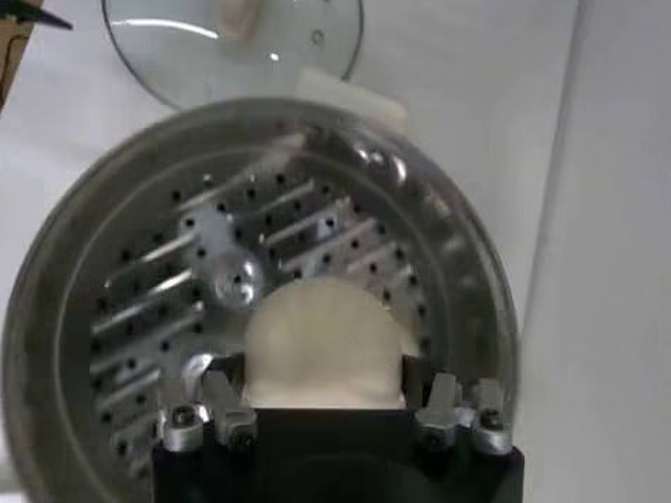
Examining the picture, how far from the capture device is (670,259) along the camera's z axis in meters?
0.413

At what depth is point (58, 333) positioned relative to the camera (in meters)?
0.281

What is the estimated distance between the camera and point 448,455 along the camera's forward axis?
148 mm

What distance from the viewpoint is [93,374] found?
0.972ft

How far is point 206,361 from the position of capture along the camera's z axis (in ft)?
1.033

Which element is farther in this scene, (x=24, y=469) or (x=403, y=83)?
(x=403, y=83)

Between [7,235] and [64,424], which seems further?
[7,235]

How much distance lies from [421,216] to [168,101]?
303mm

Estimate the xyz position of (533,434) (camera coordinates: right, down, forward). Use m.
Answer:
(0.202, 0.188, 0.491)

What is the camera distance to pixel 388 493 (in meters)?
0.124

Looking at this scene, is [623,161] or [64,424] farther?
[623,161]

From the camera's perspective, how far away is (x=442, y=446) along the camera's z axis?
0.149 m

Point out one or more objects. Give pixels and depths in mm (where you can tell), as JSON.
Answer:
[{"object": "perforated tray", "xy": [167, 291], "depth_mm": 315}, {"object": "bun", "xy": [320, 340]}]

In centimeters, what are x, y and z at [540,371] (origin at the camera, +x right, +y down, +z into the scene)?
(21.7, 12.8, 51.0)

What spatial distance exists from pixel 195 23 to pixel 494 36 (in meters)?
0.360

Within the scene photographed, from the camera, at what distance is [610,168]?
20.04 inches

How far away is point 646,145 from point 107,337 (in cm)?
51.2

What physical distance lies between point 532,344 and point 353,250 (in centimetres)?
29.5
